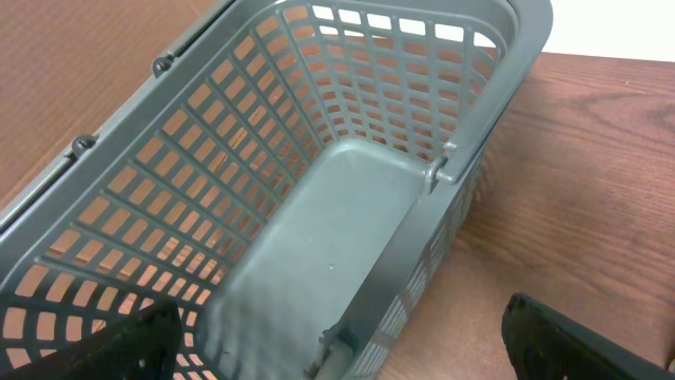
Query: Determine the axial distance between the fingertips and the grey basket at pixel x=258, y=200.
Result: 34 cm in the pointing direction.
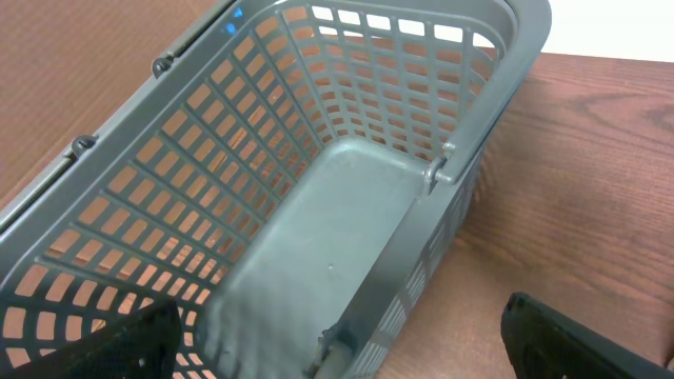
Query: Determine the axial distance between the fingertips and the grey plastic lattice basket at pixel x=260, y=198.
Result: 33 cm in the pointing direction.
